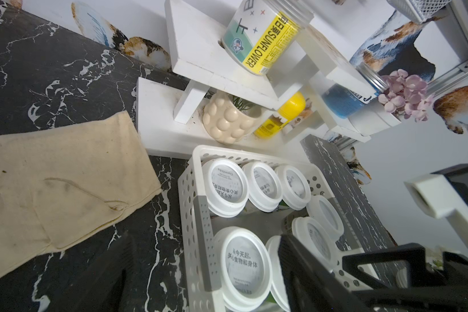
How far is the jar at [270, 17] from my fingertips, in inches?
8.9
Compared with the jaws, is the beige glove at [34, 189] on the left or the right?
left
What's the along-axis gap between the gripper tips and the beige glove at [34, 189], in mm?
85
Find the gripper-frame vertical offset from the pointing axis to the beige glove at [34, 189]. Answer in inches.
1.6 down
